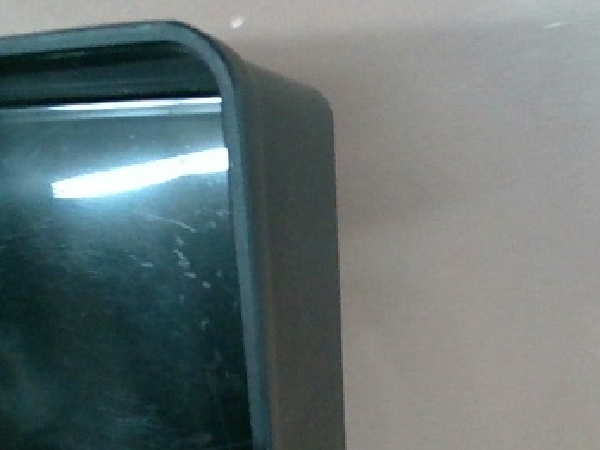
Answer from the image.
depth of the surface at (588, 328)
No need to be exact. Roughly 32 centimeters from the viewpoint.
is the surface at (485, 418) nearer to camera compared to the surface at (121, 169)
Yes or no? no
Who's closer to the camera, the surface at (73, 218) or the wall at (471, 266)? The surface at (73, 218) sits closer.
Which is farther out, the surface at (49, 243) or the surface at (511, 45)? It would be the surface at (511, 45).
How far is it from the surface at (73, 218) over to the wall at (471, 266)? No need to be exact. Around 19 centimeters, point to point.
What distance separates the surface at (383, 195) from the camera? No need to be exact. Somewhere near 32 centimeters.
Length of the straight line joining the surface at (588, 328) and the surface at (121, 169)? No need to be exact. approx 24 centimeters
